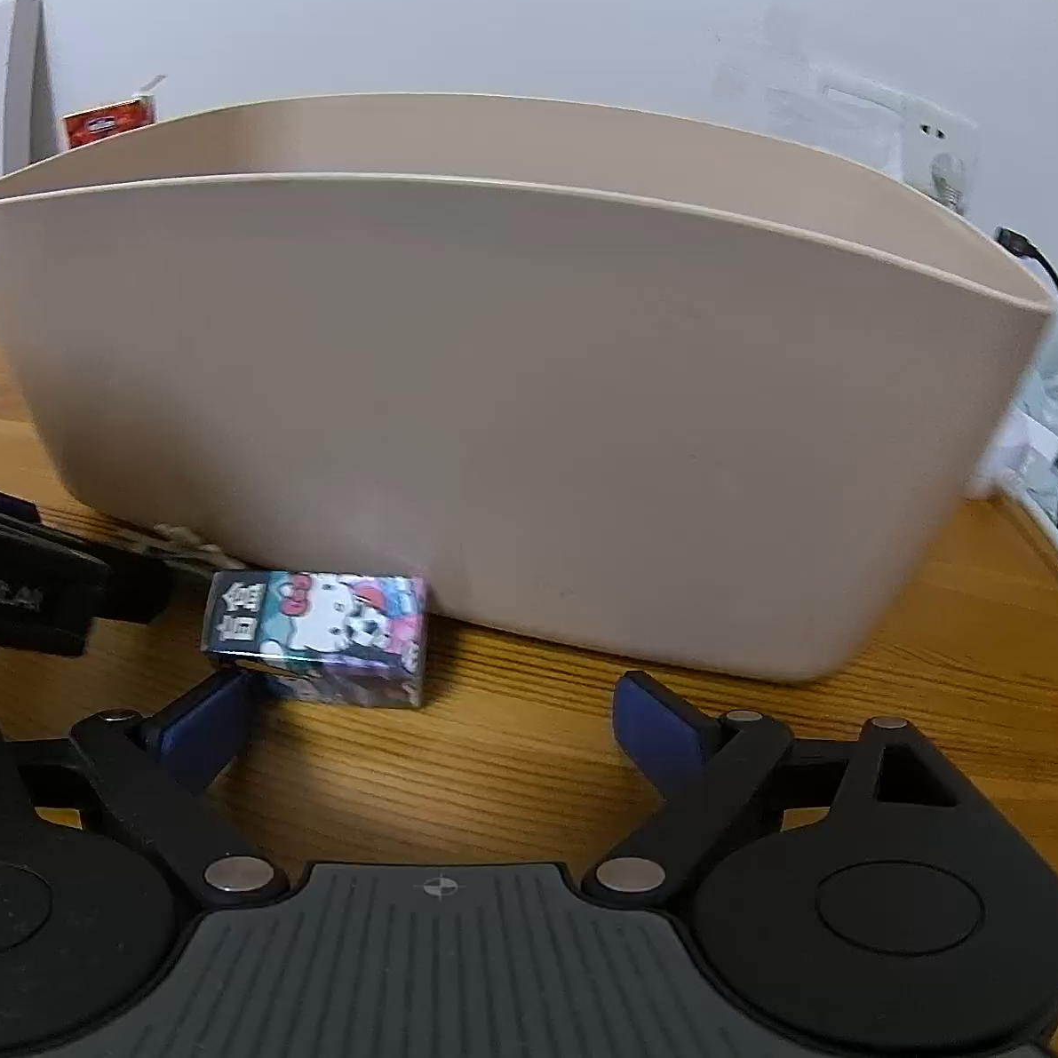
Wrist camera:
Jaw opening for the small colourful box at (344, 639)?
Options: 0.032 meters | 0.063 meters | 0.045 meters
0.032 meters
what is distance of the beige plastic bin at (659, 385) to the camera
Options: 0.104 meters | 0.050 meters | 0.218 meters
0.104 meters
